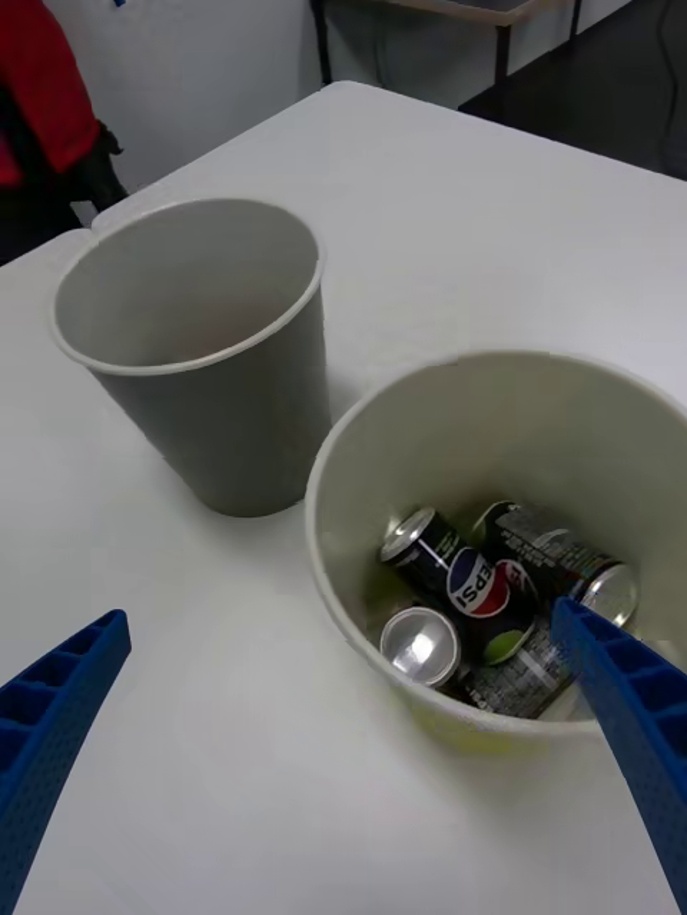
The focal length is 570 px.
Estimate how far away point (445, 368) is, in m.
0.331
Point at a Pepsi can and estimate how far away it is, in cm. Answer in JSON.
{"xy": [454, 572], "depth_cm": 37.5}
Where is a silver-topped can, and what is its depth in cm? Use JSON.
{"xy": [418, 644], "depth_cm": 34.8}
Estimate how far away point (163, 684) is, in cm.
45.9
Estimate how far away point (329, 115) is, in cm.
107.2
